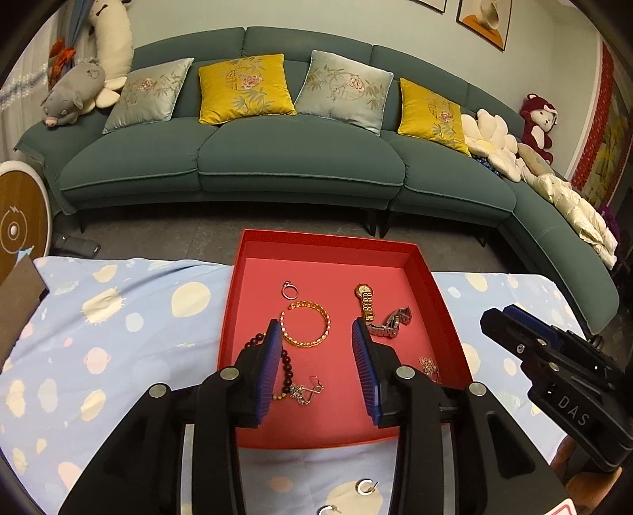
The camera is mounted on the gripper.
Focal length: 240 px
1. Tell me how far into the scene the silver watch at pixel [391, 323] sits, measured from the camera.
approximately 10.8 inches
2. Tell me how far into the scene the green sofa at pixel [276, 166] sits, measured from the camera.
approximately 27.3 inches
3. Tell me how far into the scene the cloth at pixel [118, 356] sits, measured from the camera.
approximately 7.4 inches
4. Tell me how far into the scene the gold watch at pixel [365, 300] sits, measured from the camera.
approximately 11.6 inches
5. Tell me how far into the scene the spot at [390, 380] sits, measured from the camera.
approximately 3.0 inches
6. Tell me how far into the scene the spot at [482, 261] sits, measured from the camera.
approximately 42.2 inches
